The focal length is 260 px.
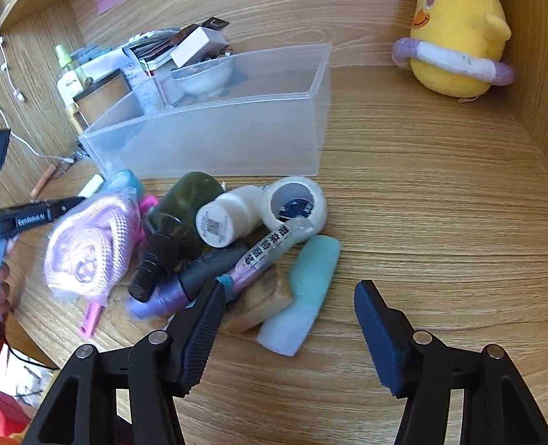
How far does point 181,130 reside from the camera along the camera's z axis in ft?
0.655

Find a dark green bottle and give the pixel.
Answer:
[178,215]

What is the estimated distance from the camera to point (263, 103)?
16.4 cm

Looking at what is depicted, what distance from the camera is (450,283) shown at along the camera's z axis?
0.126 meters

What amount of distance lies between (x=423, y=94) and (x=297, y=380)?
341mm

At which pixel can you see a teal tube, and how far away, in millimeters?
[306,296], 131 millimeters

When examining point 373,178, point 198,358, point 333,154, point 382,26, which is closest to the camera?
point 198,358

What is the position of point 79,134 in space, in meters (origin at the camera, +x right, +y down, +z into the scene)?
(-0.367, -0.163, 0.380)

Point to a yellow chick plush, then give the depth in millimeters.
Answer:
(452,26), 173 millimeters

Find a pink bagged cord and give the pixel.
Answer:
[88, 249]

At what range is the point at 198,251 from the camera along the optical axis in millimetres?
156

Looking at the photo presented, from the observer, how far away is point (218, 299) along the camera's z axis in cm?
10.0

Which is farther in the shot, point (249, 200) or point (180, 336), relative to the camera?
point (249, 200)

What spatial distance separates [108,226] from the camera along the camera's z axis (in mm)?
155

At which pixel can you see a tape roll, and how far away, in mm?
(297, 202), 164 mm

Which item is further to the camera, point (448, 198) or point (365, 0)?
point (365, 0)

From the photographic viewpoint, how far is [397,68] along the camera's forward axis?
34.3 cm

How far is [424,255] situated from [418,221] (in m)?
0.028

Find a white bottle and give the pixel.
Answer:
(229, 219)

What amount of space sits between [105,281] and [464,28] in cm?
38.2

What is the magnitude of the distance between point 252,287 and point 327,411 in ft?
0.242

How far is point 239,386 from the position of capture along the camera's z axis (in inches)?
4.65

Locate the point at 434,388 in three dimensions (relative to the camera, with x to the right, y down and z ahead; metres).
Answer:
(0.040, 0.043, 0.049)
